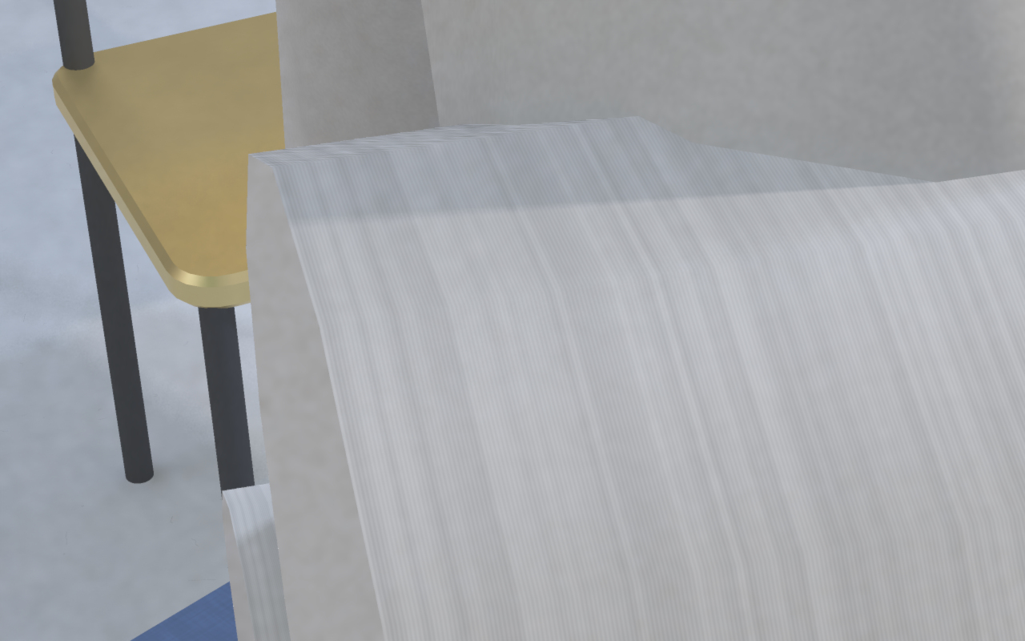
Could you check if the surface at (690,410) is closer to the camera than 9 centimetres?
no
For this photo, is the surface at (290,533) or the surface at (82,497) closer to the camera?
the surface at (290,533)
Where along the depth axis is the surface at (414,393), counting from the camera? Roughly is fine.
17 centimetres
Need depth of the surface at (933,214) from the camera. Roughly is fine.
19 centimetres
How far is the surface at (507,309) from where the picture was taken? Roughly is fine.
18 centimetres
Report the point-to-point distance between the surface at (548,590) and the surface at (290,533). Roughly is fine.
8 centimetres
Could you tell me how far apart the surface at (82,497) and the surface at (414,393) really are? Roughly is fine.
226 centimetres
How far is the surface at (507,309) to the surface at (933,214)? Roughly is fine.
3 centimetres
